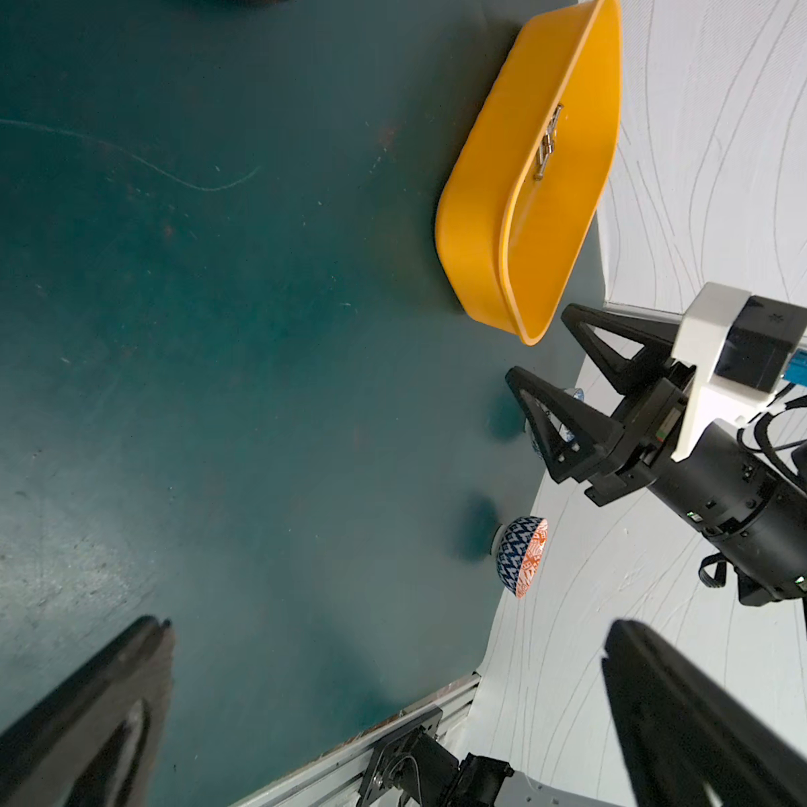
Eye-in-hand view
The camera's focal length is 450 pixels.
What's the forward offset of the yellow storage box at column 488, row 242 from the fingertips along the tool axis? 24cm
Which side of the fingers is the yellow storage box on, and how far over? Right: 6cm
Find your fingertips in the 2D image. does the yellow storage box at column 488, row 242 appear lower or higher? Higher
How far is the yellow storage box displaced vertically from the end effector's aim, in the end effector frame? Up: 4cm
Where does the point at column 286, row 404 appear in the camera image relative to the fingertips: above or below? Above
